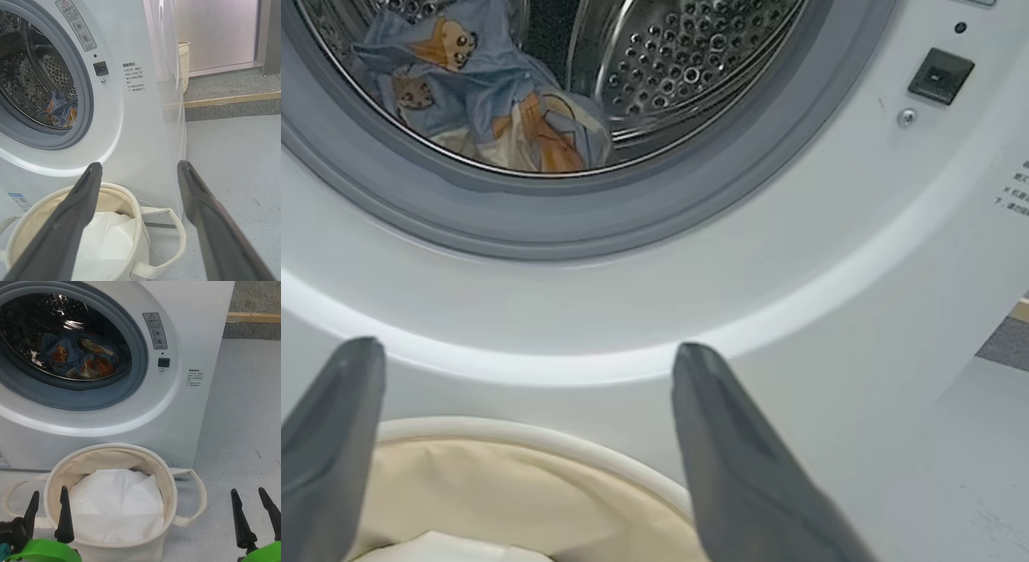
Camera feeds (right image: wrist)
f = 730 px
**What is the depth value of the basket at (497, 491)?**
47.9 centimeters

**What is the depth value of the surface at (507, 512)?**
49.1 centimeters

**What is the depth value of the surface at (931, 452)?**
98.7 centimeters

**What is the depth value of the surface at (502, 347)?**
45.6 centimeters

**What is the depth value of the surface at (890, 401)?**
45.1 centimeters

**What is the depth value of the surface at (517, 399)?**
45.7 centimeters

